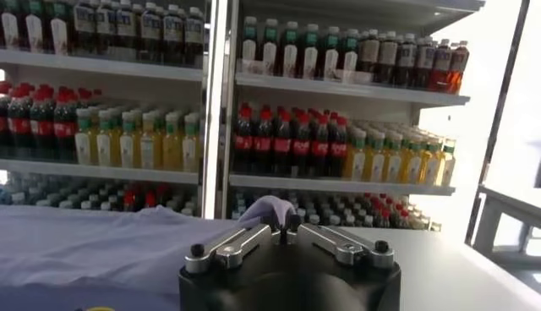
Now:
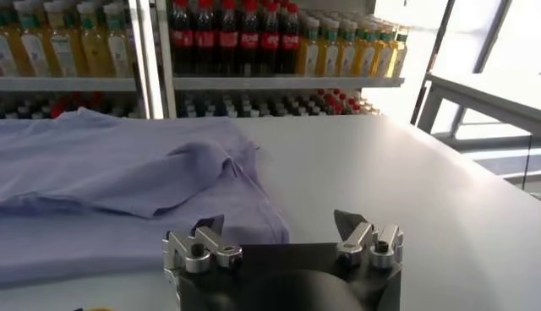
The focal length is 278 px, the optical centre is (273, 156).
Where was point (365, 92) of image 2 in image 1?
[413, 198]
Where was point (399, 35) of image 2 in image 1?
[445, 147]
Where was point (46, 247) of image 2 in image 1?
out of view
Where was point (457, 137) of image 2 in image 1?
[528, 252]
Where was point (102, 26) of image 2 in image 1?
[180, 131]
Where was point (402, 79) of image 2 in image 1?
[453, 189]
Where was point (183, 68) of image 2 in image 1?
[240, 166]
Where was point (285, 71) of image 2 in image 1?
[332, 174]
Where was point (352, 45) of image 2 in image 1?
[399, 154]
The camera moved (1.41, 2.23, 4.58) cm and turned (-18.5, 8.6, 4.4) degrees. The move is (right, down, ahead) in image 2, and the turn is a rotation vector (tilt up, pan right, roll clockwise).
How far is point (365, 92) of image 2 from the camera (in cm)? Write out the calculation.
Same point in image 1: (413, 198)
Lens distortion: small
Without the rotation = (413, 198) rotated by (18.5, -8.6, -4.4) degrees = (364, 99)
Parallax in y = 99 − 92 = 7 px, too small to triangulate
Depth ≈ 149.9 cm
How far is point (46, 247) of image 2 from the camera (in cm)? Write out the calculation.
Same point in image 1: out of view, so can't triangulate
Depth ≈ 21.2 cm
